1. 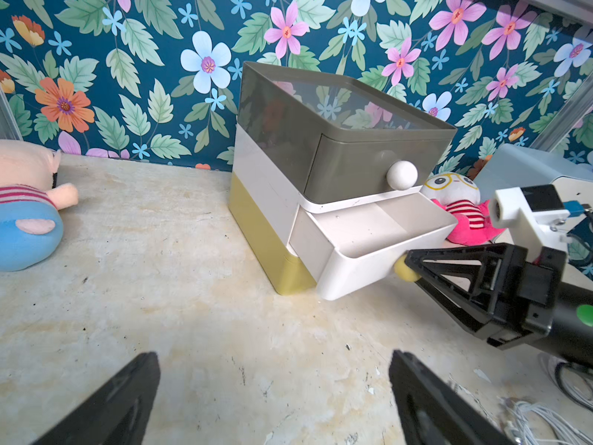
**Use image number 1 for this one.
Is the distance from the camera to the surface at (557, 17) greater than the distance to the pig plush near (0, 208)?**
Yes

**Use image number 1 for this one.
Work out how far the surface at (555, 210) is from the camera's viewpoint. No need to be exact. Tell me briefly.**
Estimated at 9 inches.

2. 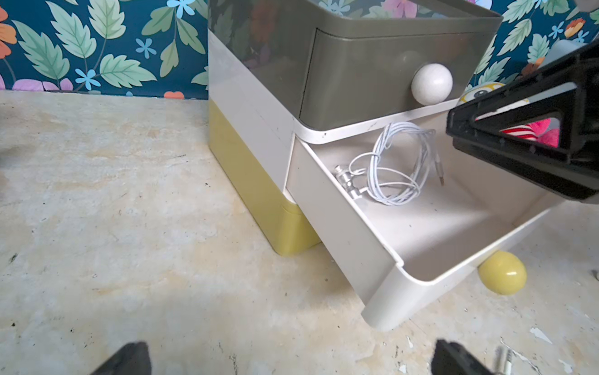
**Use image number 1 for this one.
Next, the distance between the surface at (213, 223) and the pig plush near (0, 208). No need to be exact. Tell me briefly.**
About 9 inches, straight-line.

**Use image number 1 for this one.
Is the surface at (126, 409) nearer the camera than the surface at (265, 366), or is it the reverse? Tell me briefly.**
Should be the surface at (126, 409).

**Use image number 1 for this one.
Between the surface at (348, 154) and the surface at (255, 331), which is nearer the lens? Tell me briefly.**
the surface at (348, 154)

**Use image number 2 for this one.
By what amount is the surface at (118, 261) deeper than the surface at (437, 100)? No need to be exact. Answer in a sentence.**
That's about 2 inches.

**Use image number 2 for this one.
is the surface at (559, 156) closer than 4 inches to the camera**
No

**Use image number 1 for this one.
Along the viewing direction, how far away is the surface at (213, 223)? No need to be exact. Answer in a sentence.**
It's 16 inches away.

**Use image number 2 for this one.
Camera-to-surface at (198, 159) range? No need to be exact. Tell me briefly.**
16 inches.

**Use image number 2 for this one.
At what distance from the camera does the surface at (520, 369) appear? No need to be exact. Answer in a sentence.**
The depth is 11 inches.

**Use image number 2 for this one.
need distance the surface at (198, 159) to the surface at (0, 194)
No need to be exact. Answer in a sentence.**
It's about 8 inches.

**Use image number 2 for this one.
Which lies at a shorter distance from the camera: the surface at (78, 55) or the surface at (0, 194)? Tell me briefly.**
the surface at (0, 194)

